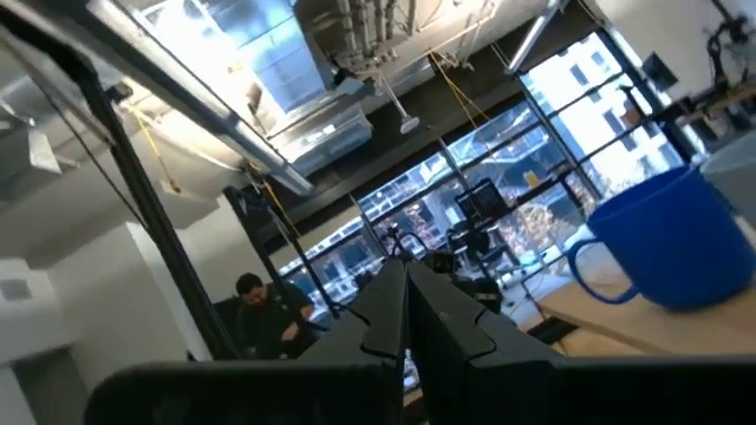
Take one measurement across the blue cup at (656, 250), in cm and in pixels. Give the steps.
True size ≈ 10.6 cm
Edges: (624, 192), (689, 308)
Apparent size = √((689 - 624)² + (308 - 192)²) = 133 px
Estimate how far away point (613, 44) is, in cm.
444.4
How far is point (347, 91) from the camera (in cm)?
380.7
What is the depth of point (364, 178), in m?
4.690
